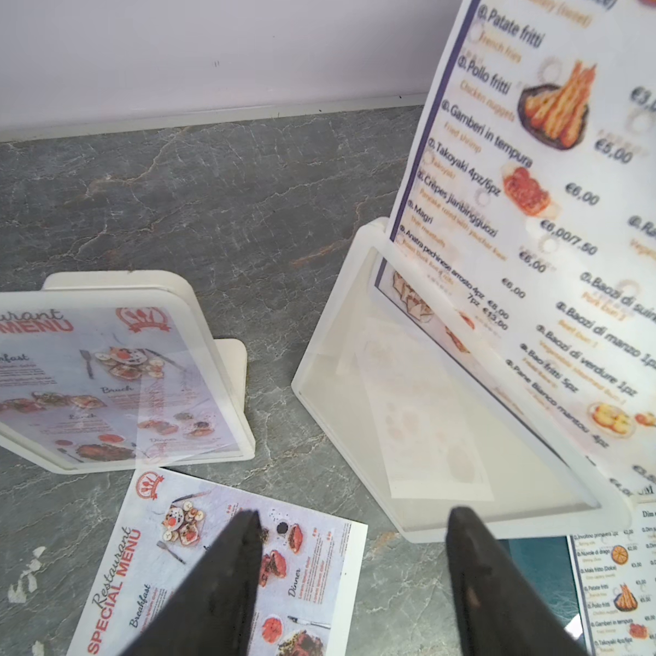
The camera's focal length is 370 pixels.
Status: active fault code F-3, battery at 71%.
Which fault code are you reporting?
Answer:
Fault code F-3
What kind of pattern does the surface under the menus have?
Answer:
It has a grey, marble-like pattern with thin, pale brownish veins.
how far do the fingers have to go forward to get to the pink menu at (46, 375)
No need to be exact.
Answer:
Approximately 10 cm.
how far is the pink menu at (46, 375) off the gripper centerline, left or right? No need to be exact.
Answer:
I'd say 16 cm left.
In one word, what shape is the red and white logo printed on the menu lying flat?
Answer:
Round
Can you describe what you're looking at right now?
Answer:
I'm looking down at a grey, marble-patterned surface with several printed restaurant menus and two white holders on it, with my two dark gripper fingers at the bottom edge.
